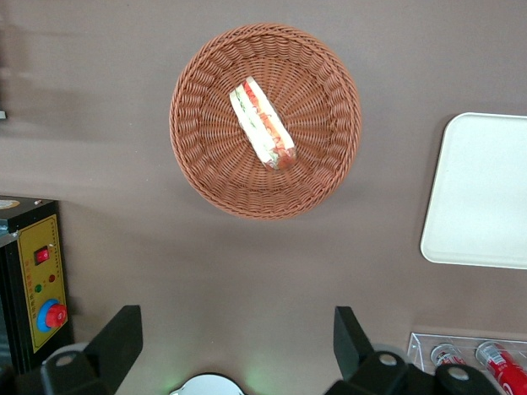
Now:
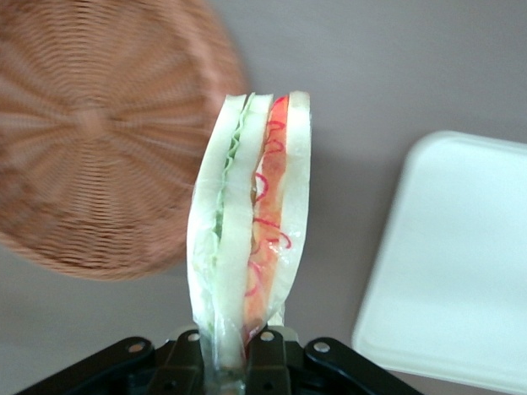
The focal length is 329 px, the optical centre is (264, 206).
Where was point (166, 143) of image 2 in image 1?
[305, 136]
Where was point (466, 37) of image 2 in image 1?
[470, 60]
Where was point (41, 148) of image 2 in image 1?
[229, 146]
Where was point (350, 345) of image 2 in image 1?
[418, 254]
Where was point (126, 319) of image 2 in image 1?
[272, 254]
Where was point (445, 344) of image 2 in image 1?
[478, 245]
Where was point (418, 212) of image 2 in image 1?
[453, 161]
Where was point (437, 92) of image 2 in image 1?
[457, 91]
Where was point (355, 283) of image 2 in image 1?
[418, 211]
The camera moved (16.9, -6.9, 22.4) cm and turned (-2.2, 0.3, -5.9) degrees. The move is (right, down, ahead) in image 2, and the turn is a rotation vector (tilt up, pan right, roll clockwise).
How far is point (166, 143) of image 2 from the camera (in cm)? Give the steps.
In image 1: (305, 136)
Lens distortion: small
With the camera's turn undone = (305, 136) rotated by (2.2, -0.3, 5.9) degrees = (311, 127)
Shift in x = 311 − 166 = 145 px
Pixels from centre = 311 − 264 = 47 px
Depth = (focal length × move right − pixels from centre × move ahead) / shift = (329 × 16.9 − 47 × 22.4) / 145 = (5560.1 − 1052.8) / 145 = 4507.3 / 145 = 31.1 cm
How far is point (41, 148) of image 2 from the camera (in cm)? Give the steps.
In image 1: (229, 146)
Lens distortion: small
With the camera's turn undone = (229, 146) rotated by (2.2, -0.3, 5.9) degrees = (234, 129)
Shift in x = 234 − 41 = 193 px
Pixels from centre = 234 − 264 = -30 px
Depth = (focal length × move right − pixels from centre × move ahead) / shift = (329 × 16.9 − (-30) × 22.4) / 193 = (5560.1 − (-672)) / 193 = 6232.1 / 193 = 32.3 cm
